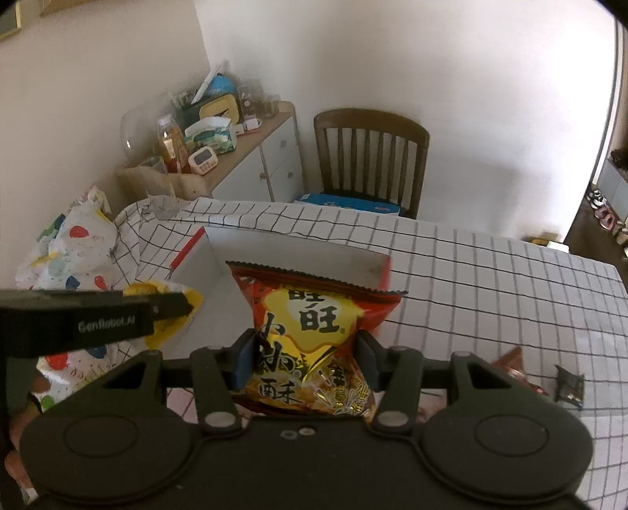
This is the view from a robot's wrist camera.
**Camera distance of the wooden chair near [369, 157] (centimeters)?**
104.1 cm.

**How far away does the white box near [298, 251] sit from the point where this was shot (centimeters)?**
37.8 cm.

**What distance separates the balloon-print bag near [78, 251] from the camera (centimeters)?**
44.5 cm.

